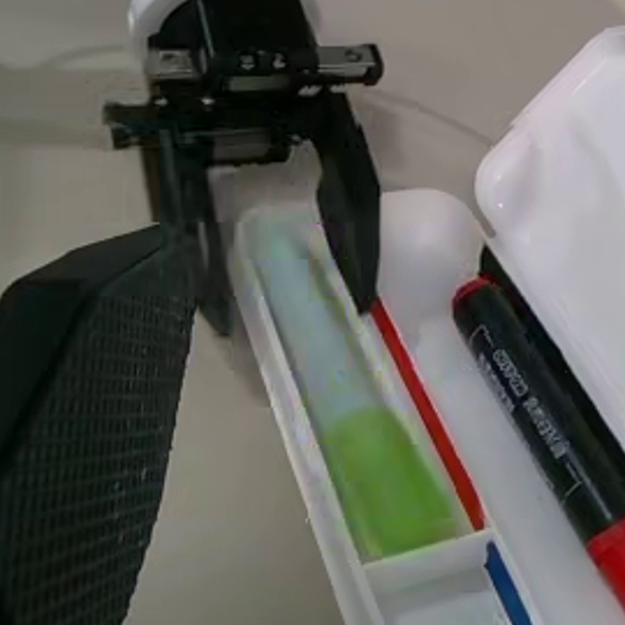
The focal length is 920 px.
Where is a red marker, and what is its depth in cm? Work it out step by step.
Pixel: (623, 542)
Edge pixels: (551, 487), (605, 454)
Size in pixels = √((605 − 551)² + (487 − 454)²) = 63 px
Real size ≈ 1.8 cm
Depth = focal length × real size ÷ size in pixels = 920 × 1.8 ÷ 63 = 26.3 cm
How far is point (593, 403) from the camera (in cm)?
28.0
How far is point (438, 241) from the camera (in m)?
0.349
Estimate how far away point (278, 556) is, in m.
0.242
